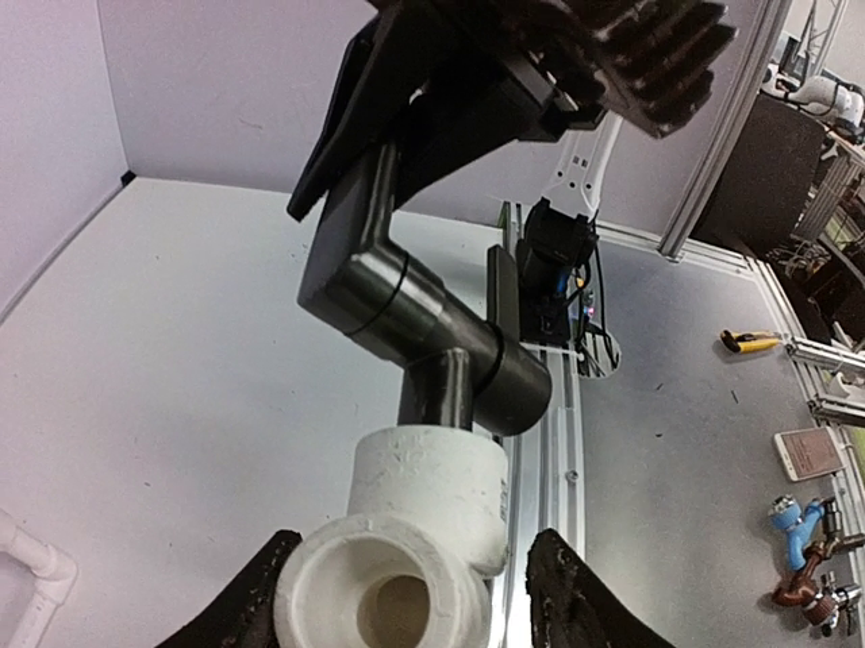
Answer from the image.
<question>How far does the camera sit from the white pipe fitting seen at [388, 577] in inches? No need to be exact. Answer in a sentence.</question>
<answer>Seen from the camera, the white pipe fitting seen at [388, 577] lies at a depth of 3 inches.</answer>
